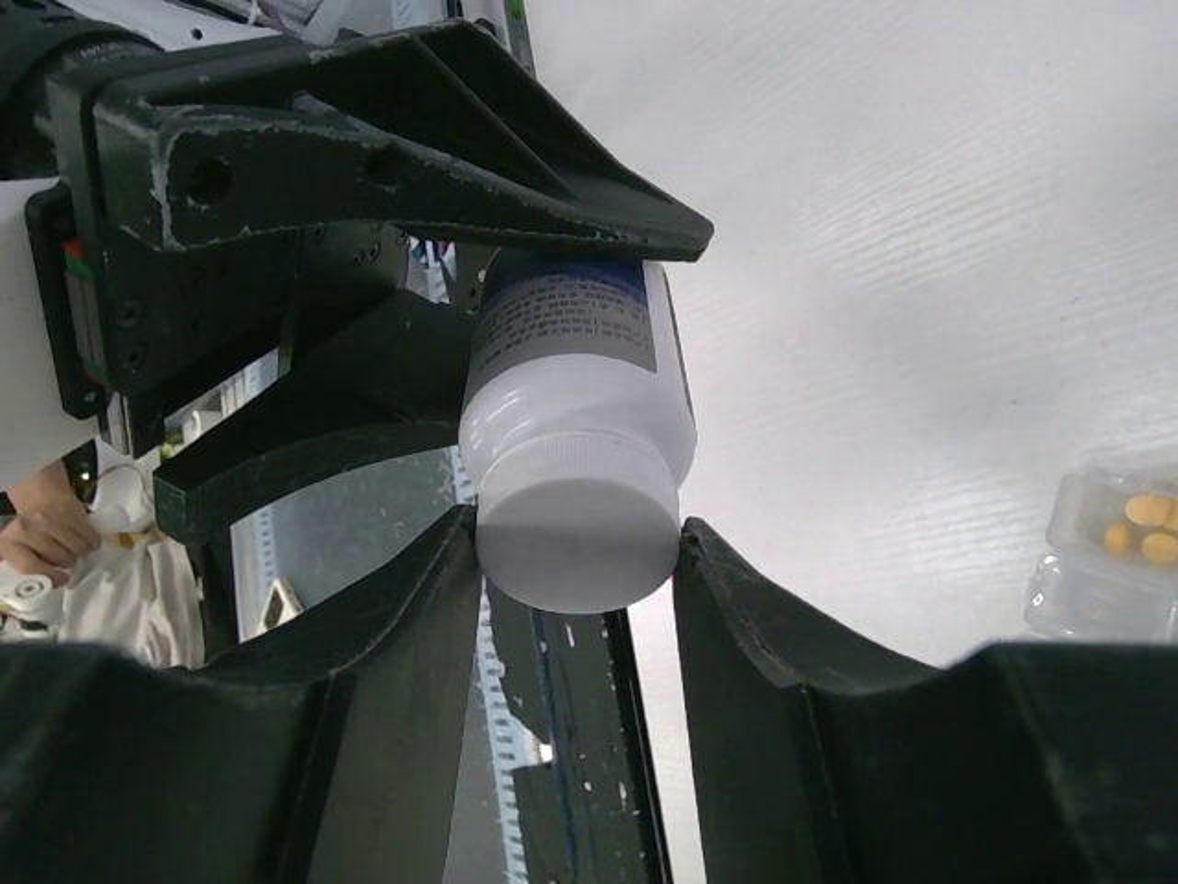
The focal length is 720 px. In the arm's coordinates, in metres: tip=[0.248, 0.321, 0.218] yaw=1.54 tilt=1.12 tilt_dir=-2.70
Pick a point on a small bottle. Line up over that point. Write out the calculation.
Small bottle: at (578, 422)
Going straight down, the gripper lands at: (578, 528)
Offset right in the picture ≈ 0.010 m
Offset up in the picture ≈ 0.020 m
Picture right, in the arm's axes = (cos(yaw), sin(yaw)) = (cos(1.54), sin(1.54)) = (0.031, 1.000)
Picture up, in the arm's axes = (-sin(yaw), cos(yaw)) = (-1.000, 0.031)
Move = offset right · picture right + offset up · picture up = 0.010 · (0.031, 1.000) + 0.020 · (-1.000, 0.031) = (-0.020, 0.011) m
Goal = tip + move = (0.248, 0.321) + (-0.020, 0.011) = (0.228, 0.332) m
Distance to move = √((-0.020)² + 0.011²) = 0.023 m
Lined up to begin with (within 0.02 m)? 0.023 ≥ 0.02, so no
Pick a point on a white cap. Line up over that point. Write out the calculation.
White cap: at (578, 507)
Going straight down, the gripper lands at: (578, 528)
Offset right in the picture ≈ 0.015 m
Offset up in the picture ≈ 0.004 m
Picture right, in the arm's axes = (cos(yaw), sin(yaw)) = (cos(1.54), sin(1.54)) = (0.031, 1.000)
Picture up, in the arm's axes = (-sin(yaw), cos(yaw)) = (-1.000, 0.031)
Move = offset right · picture right + offset up · picture up = 0.015 · (0.031, 1.000) + 0.004 · (-1.000, 0.031) = (-0.004, 0.015) m
Goal = tip + move = (0.248, 0.321) + (-0.004, 0.015) = (0.244, 0.336) m
Distance to move = √((-0.004)² + 0.015²) = 0.016 m
Lined up to begin with (within 0.02 m)? 0.016 < 0.02, so yes
